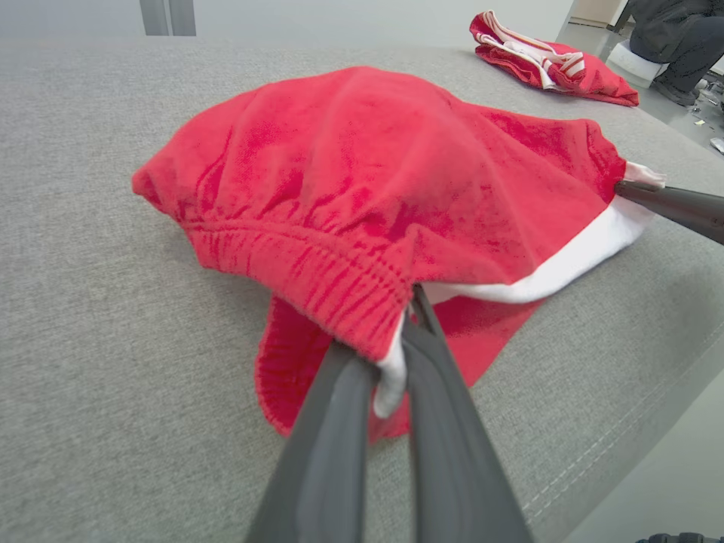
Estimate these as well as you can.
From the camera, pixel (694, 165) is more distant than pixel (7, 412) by two hundred fifty-nine millimetres.
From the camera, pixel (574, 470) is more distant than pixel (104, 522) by forty-one millimetres.
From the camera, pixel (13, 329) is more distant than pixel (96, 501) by twenty millimetres.
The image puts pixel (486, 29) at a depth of four hundred fifty-eight millimetres.
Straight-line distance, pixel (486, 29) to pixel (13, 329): five hundred fifty-two millimetres.
